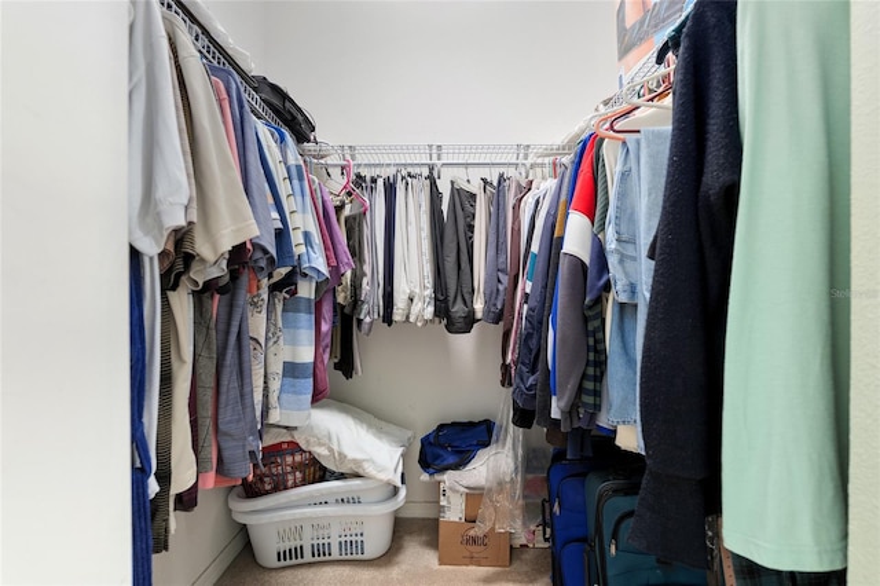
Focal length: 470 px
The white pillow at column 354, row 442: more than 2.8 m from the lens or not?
Nope
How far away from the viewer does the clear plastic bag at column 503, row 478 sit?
1.77 m
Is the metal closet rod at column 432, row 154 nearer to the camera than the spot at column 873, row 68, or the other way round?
The spot at column 873, row 68
